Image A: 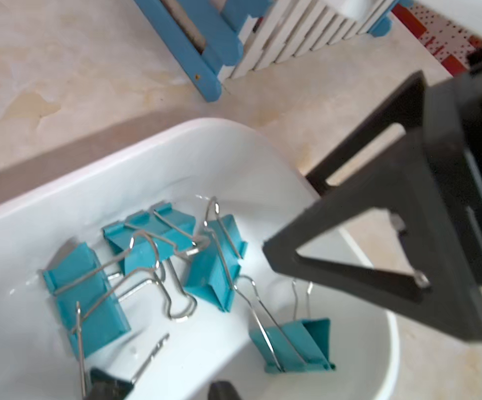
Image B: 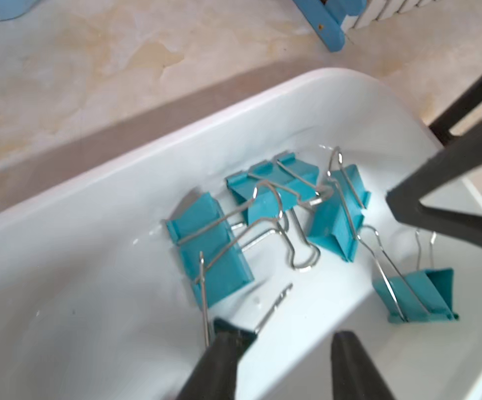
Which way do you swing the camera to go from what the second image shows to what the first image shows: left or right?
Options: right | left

right

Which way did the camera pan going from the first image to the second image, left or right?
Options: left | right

left

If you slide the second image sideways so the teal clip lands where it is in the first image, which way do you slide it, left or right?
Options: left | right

left

